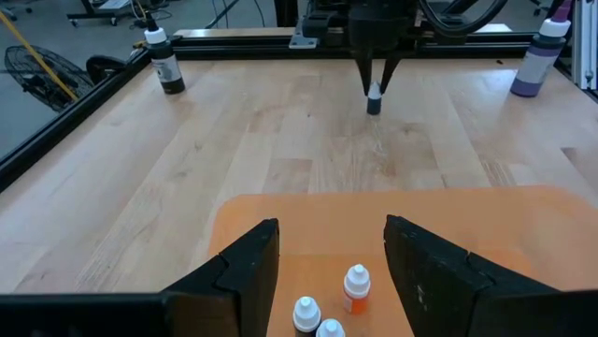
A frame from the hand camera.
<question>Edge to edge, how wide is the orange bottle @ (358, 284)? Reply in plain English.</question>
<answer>Probably around 1.6 centimeters.</answer>
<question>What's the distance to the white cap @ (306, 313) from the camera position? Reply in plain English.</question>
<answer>18.1 centimeters.</answer>
